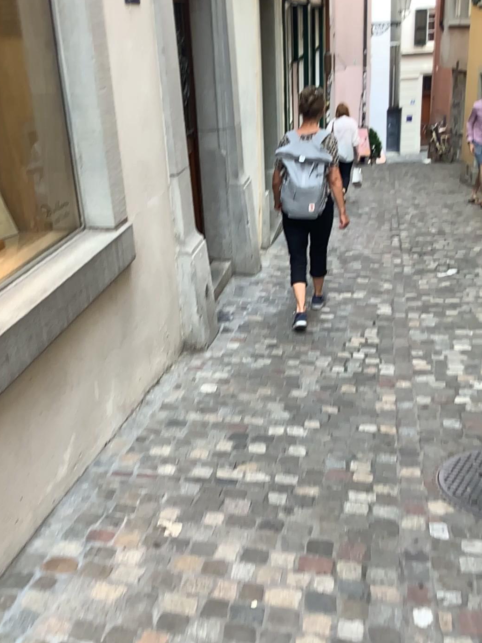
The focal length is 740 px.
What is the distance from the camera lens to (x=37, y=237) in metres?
3.26

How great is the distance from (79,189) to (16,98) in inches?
19.1

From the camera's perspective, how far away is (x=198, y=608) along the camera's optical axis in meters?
2.18

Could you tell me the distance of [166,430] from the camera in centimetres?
337

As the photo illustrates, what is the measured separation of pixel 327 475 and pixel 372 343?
1666mm

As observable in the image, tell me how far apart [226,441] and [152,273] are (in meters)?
1.18

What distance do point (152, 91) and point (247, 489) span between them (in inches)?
88.6

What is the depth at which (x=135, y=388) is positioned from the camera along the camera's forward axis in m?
3.75

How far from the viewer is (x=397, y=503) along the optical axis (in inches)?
109

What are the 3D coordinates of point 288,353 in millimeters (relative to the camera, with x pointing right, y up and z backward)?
(280, -188, -4343)

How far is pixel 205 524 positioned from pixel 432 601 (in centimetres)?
81

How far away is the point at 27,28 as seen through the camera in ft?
10.5

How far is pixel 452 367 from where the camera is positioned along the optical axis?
4107 mm

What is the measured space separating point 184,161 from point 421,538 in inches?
120

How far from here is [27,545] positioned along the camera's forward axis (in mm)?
2457

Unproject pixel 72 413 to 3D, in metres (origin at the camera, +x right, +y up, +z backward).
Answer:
(-0.68, -0.37, -2.98)

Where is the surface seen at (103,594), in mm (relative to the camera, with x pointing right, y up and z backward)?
(-419, -833, -2226)

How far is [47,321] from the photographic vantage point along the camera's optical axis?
263cm
